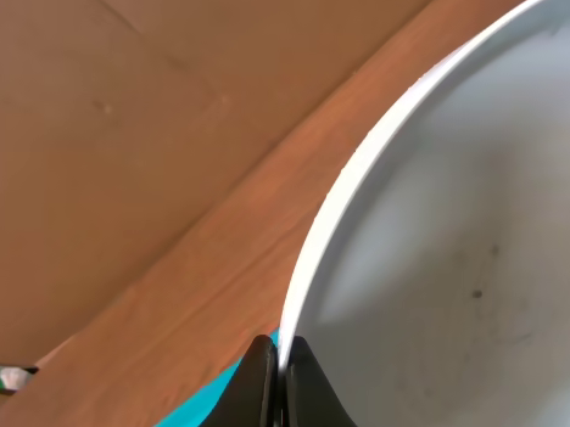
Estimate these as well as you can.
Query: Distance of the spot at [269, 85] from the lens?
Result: around 53.7 centimetres
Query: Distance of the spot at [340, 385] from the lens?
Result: around 11.1 centimetres
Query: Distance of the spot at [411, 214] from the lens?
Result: around 10.3 centimetres
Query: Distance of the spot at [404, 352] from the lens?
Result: around 11.3 centimetres
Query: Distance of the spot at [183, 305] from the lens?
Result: around 57.1 centimetres
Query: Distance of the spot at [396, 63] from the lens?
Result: around 51.3 centimetres
